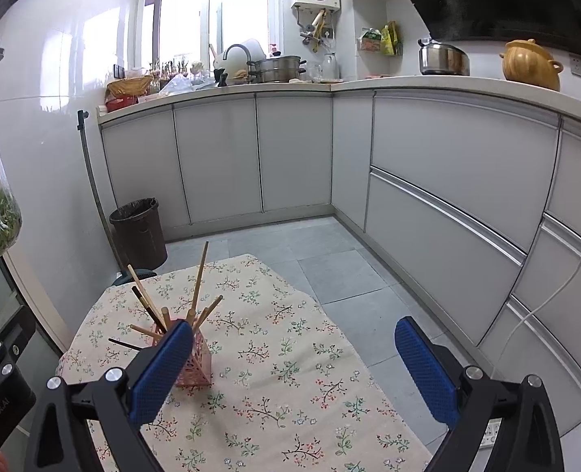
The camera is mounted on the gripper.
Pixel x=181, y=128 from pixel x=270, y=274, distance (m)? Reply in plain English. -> approx 0.895 metres
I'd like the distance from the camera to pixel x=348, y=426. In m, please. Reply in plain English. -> Around 0.277 metres.
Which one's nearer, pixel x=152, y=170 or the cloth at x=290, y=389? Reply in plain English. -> The cloth at x=290, y=389 is closest.
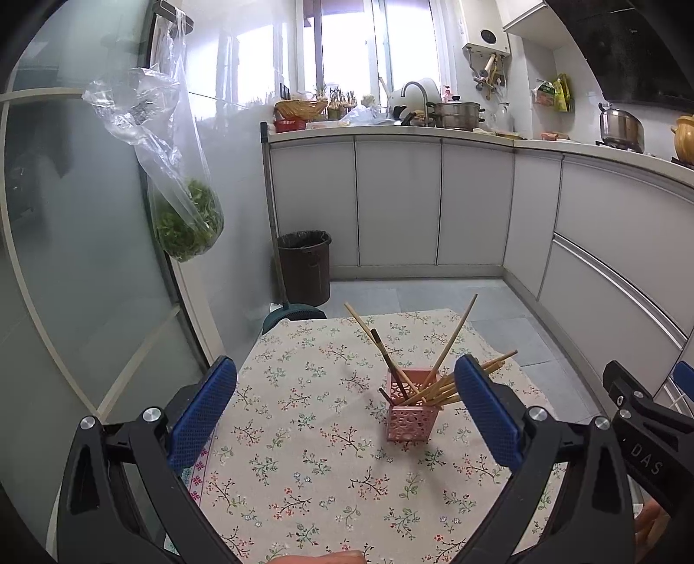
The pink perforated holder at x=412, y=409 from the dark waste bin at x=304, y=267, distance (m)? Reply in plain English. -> approx 0.871 metres
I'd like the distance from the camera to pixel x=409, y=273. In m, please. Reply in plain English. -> Around 1.394 metres.
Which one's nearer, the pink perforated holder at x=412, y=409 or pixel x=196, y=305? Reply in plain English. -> The pink perforated holder at x=412, y=409 is closest.
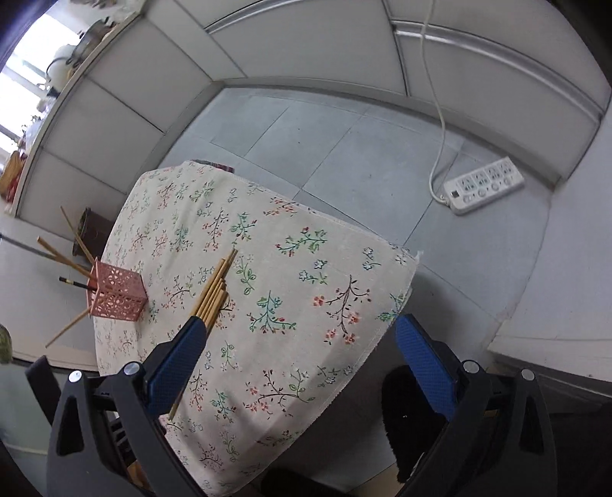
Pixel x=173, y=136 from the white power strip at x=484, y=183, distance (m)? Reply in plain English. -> approx 1.410 metres
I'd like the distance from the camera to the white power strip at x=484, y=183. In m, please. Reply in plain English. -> Around 0.370 metres.
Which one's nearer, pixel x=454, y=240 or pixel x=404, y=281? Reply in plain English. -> Pixel x=404, y=281 is closest.
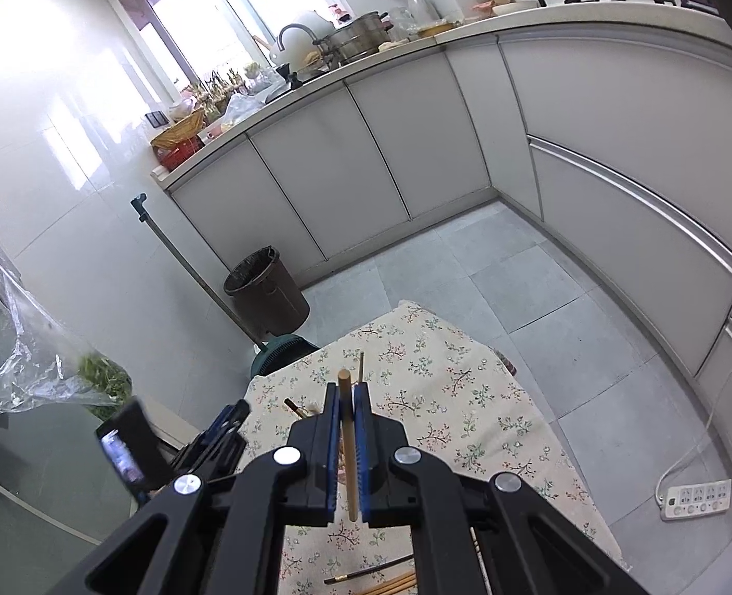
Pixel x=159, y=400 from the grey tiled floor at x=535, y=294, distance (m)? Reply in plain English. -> approx 1.125 metres
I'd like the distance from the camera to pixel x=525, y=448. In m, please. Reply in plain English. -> Around 0.389 metres.
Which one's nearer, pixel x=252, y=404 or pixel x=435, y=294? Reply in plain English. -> Pixel x=252, y=404 is closest.
